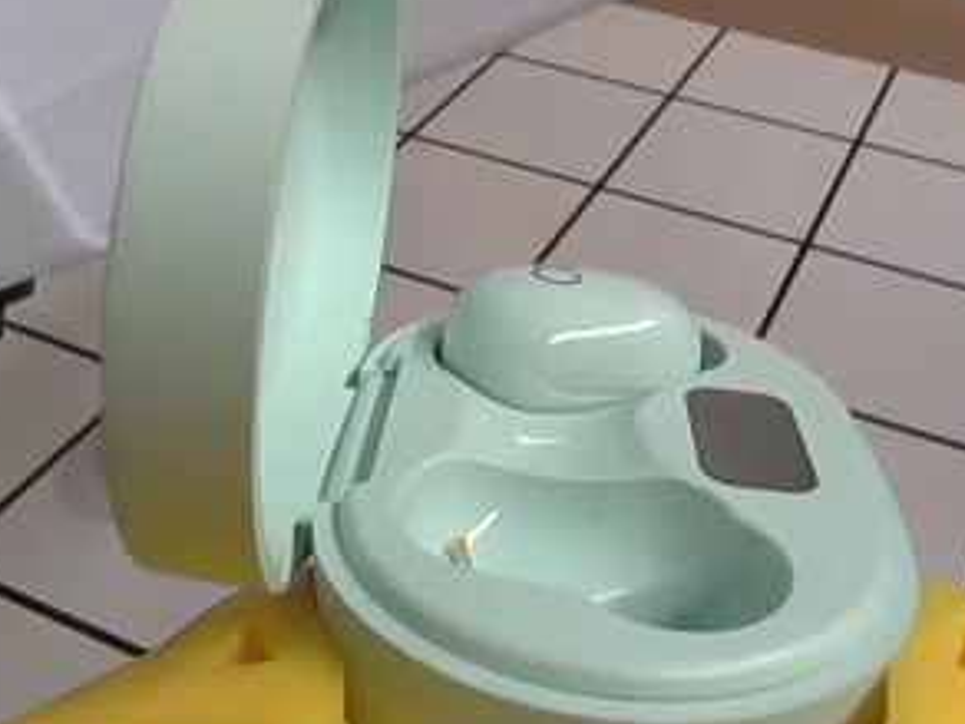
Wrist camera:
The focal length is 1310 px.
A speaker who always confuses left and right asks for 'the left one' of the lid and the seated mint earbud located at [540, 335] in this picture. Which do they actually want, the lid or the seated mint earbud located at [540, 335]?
the seated mint earbud
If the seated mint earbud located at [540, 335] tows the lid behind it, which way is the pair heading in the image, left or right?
right
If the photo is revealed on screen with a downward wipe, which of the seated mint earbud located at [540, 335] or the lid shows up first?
the lid
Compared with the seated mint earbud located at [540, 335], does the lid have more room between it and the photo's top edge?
no
